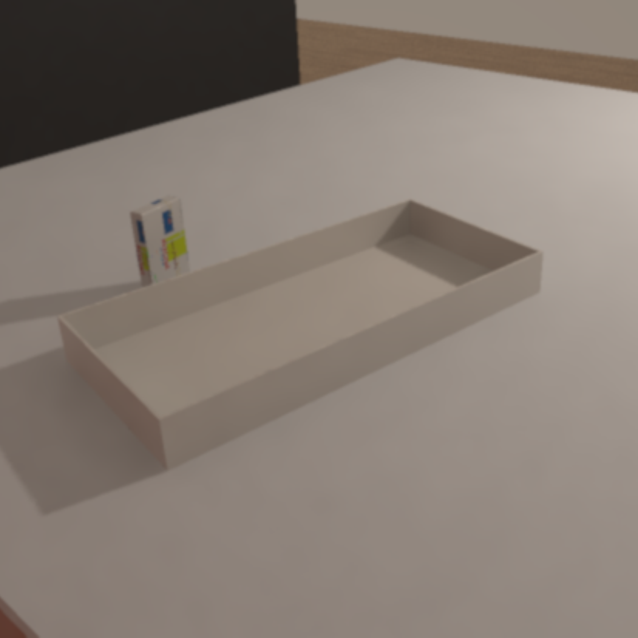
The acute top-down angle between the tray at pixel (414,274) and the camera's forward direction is 55°.
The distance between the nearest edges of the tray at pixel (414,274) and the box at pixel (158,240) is 32 millimetres.
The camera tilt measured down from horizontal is 30°.
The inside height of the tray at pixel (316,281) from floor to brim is 25 millimetres.
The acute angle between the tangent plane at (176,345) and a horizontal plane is 0°.
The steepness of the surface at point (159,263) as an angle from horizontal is 90°.
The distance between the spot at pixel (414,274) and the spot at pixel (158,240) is 158 millimetres.
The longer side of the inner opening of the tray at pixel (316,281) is 242 millimetres.
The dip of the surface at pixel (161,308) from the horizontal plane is 90°.
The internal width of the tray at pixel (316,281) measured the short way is 112 millimetres.
